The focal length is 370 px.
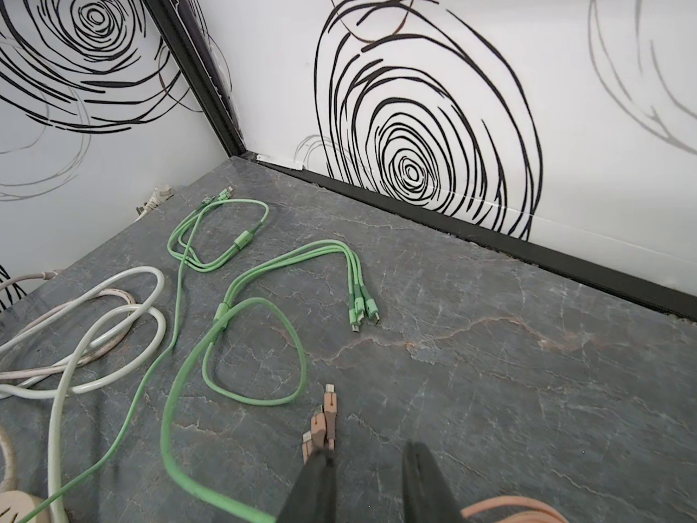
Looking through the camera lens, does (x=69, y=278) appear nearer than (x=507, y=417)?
No

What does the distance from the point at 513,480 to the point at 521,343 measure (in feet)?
0.282

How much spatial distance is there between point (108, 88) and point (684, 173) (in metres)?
0.723

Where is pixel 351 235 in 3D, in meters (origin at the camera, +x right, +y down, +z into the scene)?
(0.005, -0.028, 0.403)

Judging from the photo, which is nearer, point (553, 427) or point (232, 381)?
point (553, 427)

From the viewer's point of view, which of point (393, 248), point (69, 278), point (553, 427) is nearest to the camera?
point (553, 427)

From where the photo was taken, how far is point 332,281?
14.29 inches

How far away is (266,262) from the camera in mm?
400

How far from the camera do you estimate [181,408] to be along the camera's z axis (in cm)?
31.6

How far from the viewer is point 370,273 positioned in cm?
35.3

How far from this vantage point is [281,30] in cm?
46.1

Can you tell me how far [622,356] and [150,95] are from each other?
71.8cm

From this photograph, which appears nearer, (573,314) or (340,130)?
(573,314)

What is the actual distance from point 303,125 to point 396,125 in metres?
0.190

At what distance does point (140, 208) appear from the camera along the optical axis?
64.9 centimetres

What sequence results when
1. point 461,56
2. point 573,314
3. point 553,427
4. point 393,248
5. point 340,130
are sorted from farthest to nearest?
1. point 340,130
2. point 393,248
3. point 461,56
4. point 573,314
5. point 553,427

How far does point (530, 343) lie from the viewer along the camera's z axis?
0.834 ft

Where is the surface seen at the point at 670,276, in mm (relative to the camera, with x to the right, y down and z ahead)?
(246, 11, 265)

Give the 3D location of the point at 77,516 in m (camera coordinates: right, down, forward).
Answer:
(-0.196, 0.174, 0.279)

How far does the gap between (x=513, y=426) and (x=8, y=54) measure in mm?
721

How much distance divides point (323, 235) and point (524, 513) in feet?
0.997

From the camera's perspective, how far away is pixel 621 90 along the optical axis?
0.746ft

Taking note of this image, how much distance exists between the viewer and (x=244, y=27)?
1.696ft
